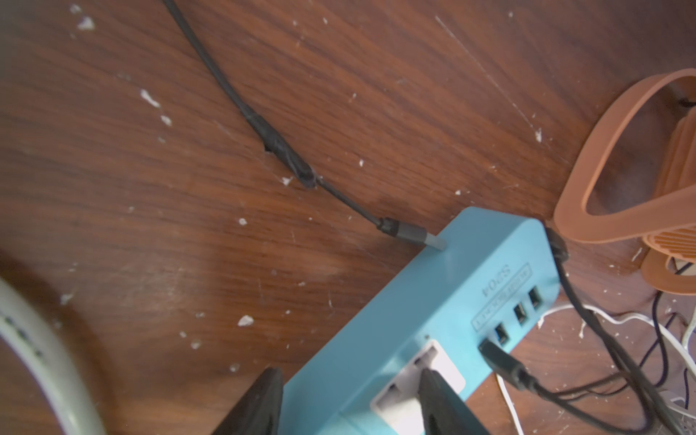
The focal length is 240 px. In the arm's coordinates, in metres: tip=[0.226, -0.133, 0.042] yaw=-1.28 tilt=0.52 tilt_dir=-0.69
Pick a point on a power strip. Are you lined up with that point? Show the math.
Power strip: pixel (475, 292)
Going straight down, the gripper lands at: (347, 364)
Offset right in the image ≈ 0.048 m
Offset up in the image ≈ 0.025 m
Image right, in the arm's axes = (cos(yaw), sin(yaw)) = (cos(-1.28), sin(-1.28)) = (0.287, -0.958)
Image up, in the arm's axes = (-sin(yaw), cos(yaw)) = (0.958, 0.287)
Move = offset right · image right + offset up · image up = 0.048 · (0.287, -0.958) + 0.025 · (0.958, 0.287) = (0.038, -0.039) m
New position = tip + move = (0.226, -0.133) + (0.038, -0.039) = (0.264, -0.172) m
Distance to move = √(0.038² + (-0.039)²) = 0.054 m
Lined up (within 0.02 m)? 0.054 ≥ 0.02, so no
